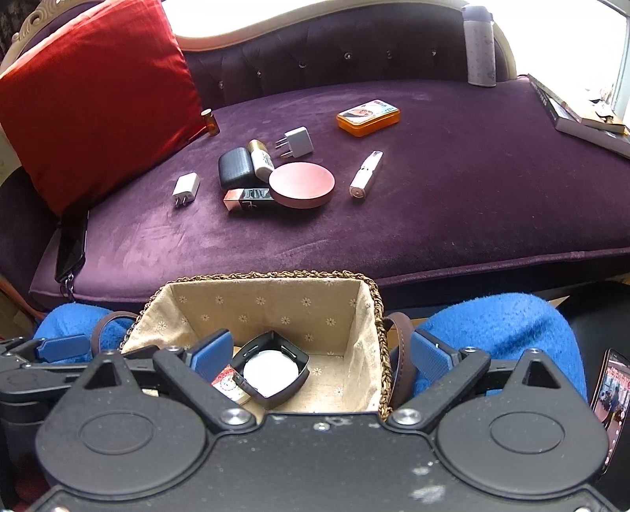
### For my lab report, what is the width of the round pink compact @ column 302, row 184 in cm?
7.2 centimetres

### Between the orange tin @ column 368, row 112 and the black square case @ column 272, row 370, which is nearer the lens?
the black square case

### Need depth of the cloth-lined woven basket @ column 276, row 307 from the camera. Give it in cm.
28.9 centimetres

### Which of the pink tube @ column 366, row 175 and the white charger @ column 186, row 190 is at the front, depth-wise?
the pink tube

